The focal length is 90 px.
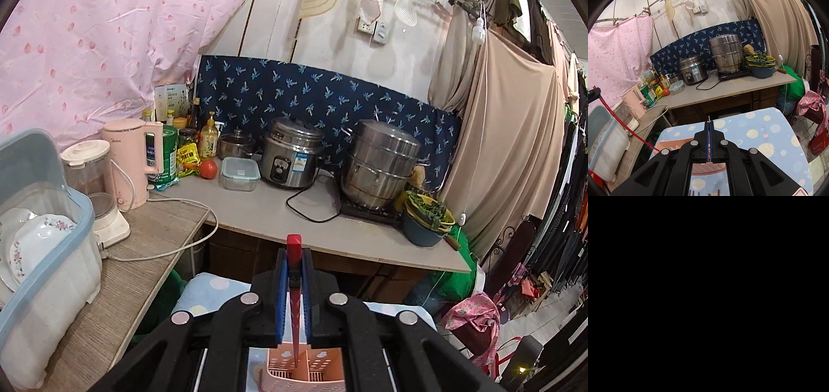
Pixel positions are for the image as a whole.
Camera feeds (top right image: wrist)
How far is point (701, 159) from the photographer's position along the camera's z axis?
0.209ft

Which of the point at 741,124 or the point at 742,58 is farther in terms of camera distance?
the point at 742,58

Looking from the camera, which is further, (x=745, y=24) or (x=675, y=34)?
(x=675, y=34)

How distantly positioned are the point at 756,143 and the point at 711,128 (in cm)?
27.5

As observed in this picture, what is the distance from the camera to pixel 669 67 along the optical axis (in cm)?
109.1

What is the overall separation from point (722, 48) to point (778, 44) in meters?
0.684

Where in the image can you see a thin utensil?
(708, 118)

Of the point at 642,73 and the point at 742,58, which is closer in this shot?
the point at 742,58

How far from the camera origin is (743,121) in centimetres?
39.3

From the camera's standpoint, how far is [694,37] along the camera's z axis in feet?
2.798

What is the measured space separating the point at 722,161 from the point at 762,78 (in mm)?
713

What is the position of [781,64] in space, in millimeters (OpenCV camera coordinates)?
(788, -396, 729)

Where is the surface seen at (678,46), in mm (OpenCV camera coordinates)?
(-358, -645, 915)

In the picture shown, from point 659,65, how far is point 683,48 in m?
0.415

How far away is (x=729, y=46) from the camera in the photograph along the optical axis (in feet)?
1.961

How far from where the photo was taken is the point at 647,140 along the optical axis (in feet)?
1.768

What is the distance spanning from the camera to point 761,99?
70.5cm

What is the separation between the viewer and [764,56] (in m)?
0.516
